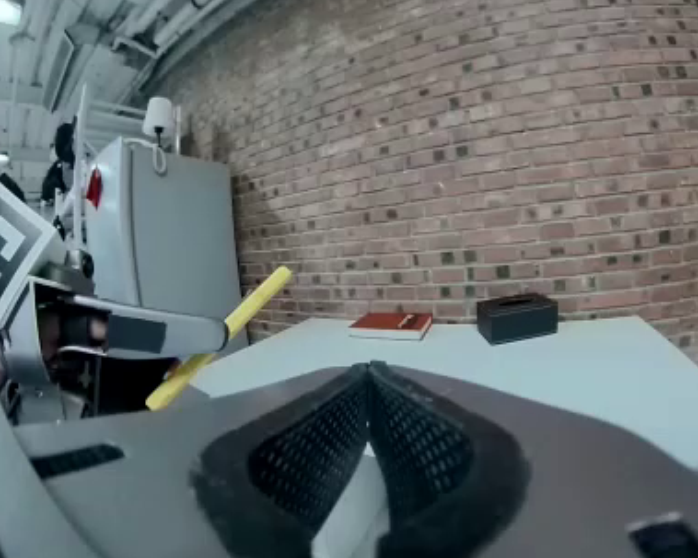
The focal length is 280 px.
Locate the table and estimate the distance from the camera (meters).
(560, 369), 0.507 meters

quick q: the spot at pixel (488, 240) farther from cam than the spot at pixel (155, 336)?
Yep

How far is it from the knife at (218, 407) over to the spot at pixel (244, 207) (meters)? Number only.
Not visible

